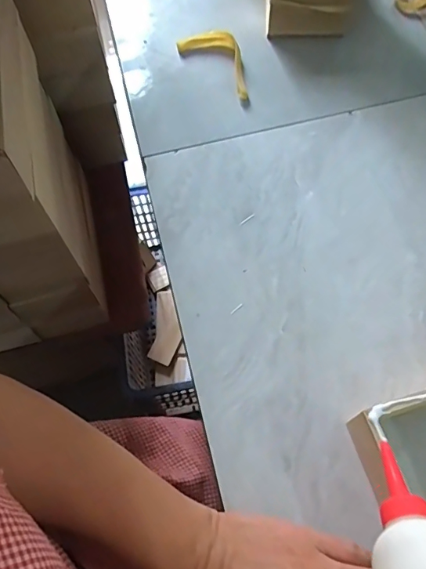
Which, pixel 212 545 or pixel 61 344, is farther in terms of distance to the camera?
pixel 61 344

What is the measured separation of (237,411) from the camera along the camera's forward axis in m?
0.380

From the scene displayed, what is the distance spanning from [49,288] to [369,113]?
0.439 meters

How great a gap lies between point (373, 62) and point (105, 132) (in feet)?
1.404

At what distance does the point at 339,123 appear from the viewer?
0.519 metres

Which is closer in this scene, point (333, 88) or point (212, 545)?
point (212, 545)

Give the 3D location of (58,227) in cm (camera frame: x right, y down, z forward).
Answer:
(-15.5, -5.7, 44.5)

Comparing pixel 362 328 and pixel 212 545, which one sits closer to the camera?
pixel 212 545

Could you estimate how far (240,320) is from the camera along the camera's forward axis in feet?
1.364

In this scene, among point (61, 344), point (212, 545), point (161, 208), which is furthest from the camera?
point (61, 344)

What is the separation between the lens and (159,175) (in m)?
0.491

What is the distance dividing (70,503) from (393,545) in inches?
7.65

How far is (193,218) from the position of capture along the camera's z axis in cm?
46.4

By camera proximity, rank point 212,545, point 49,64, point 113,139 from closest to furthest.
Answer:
1. point 212,545
2. point 49,64
3. point 113,139

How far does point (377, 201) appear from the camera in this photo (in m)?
0.468

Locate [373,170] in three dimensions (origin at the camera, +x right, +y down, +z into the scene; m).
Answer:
(0.175, -0.124, 0.483)

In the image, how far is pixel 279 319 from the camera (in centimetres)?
41.6

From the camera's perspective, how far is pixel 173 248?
44.8cm

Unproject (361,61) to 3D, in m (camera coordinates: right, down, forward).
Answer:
(0.194, -0.291, 0.580)

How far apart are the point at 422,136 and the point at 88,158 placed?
0.533 meters

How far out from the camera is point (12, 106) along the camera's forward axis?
1.235 feet

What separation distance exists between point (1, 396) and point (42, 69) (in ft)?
1.661

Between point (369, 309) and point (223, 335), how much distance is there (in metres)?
0.139
